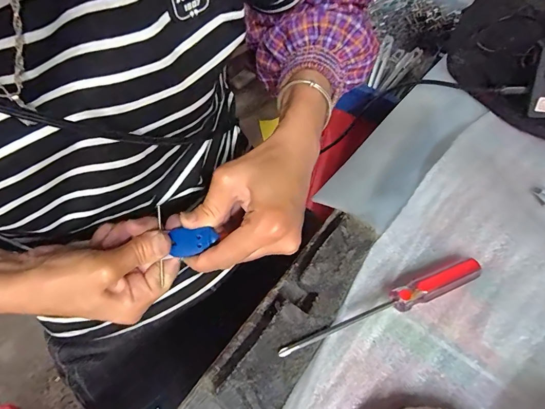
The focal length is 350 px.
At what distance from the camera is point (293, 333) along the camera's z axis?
9.77 inches

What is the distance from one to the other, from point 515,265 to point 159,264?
288 millimetres

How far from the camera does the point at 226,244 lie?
23.8 cm

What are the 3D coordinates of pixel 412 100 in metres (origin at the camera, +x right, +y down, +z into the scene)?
(0.169, -0.125, 0.422)

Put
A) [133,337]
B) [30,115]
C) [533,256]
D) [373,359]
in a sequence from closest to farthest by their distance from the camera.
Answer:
[30,115] < [373,359] < [533,256] < [133,337]

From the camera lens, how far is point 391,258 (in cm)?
30.3

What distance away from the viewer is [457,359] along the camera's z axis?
0.259m

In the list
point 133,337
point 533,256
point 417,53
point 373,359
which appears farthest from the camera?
point 417,53

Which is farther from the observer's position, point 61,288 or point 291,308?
point 291,308

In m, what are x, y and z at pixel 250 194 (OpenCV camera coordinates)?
(-0.015, -0.007, 0.243)

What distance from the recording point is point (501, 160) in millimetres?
363

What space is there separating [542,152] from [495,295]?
0.200 m

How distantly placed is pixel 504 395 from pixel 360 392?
100 mm

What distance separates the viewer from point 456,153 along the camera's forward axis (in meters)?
0.355

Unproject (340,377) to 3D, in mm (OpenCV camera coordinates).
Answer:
(48, 124, 250)

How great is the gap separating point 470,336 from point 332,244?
125mm

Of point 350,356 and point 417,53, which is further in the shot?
point 417,53

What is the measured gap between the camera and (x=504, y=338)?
267mm

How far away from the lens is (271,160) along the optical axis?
0.251m

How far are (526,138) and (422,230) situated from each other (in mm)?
193

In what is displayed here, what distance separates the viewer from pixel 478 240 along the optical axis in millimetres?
308

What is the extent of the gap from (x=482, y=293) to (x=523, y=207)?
9.9 centimetres

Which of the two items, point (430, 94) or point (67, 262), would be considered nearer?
point (67, 262)
